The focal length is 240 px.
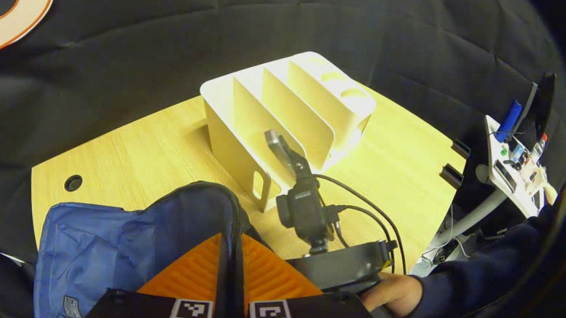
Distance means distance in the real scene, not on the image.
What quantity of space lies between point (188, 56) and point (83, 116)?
31.5cm

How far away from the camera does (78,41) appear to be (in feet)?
0.801

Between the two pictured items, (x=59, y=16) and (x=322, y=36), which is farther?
(x=322, y=36)

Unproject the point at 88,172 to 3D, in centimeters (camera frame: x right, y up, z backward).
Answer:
(-45.5, -5.0, -40.6)

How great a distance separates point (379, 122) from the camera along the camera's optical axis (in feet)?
2.398

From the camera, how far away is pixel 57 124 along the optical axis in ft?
1.100

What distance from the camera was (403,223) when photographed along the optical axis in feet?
1.606

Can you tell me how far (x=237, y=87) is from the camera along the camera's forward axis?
45.7 centimetres

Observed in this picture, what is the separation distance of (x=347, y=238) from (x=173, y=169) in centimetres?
41.8

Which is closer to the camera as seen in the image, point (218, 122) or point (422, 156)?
point (218, 122)

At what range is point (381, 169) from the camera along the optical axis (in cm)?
59.4

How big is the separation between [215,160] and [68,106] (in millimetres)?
383

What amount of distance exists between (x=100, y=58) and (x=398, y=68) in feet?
4.669

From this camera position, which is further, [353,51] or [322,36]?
[353,51]

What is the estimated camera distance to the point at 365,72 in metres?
1.404

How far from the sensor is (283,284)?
0.300 feet

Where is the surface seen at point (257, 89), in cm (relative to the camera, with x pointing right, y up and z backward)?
(-5.8, 19.2, -54.1)

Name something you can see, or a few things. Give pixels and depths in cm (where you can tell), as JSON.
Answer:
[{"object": "white bookshelf", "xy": [284, 105], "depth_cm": 52.7}, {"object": "blue schoolbag", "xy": [92, 244]}, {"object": "wooden table", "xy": [139, 156], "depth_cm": 47.5}]
